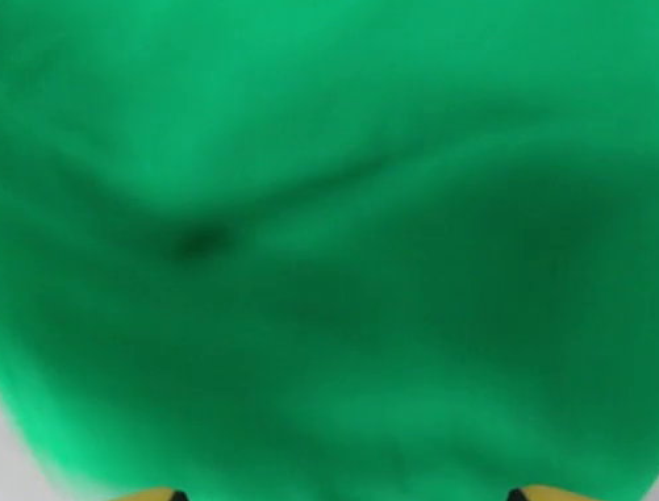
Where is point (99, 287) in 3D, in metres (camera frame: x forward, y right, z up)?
(0.180, -0.080, -0.013)

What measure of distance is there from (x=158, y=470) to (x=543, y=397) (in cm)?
13.1

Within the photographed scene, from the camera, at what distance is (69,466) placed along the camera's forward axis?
0.635ft

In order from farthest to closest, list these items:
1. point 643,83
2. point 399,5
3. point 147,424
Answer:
point 147,424 > point 399,5 > point 643,83

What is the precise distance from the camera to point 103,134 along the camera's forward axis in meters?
0.181

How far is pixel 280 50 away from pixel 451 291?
0.289 feet

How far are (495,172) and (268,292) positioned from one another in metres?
0.073

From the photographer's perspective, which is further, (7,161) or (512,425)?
(7,161)

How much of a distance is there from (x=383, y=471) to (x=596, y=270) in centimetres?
8.5

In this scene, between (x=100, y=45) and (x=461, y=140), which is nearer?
(x=461, y=140)

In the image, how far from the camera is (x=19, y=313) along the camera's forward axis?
191 millimetres

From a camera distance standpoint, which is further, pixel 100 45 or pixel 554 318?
pixel 100 45

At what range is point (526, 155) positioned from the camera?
5.56 inches

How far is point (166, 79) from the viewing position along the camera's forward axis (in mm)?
174

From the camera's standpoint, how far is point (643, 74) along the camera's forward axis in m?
0.132

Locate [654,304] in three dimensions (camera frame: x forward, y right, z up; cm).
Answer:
(13.4, 9.0, -1.5)

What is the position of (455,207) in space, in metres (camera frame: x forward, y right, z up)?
(0.148, 0.034, 0.012)

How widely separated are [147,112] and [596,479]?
0.184 m

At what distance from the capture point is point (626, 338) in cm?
13.6

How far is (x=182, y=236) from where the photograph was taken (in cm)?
17.1

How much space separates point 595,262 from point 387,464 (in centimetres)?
8.4

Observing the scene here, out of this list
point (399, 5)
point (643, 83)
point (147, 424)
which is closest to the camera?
point (643, 83)

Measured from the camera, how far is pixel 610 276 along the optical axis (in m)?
0.137
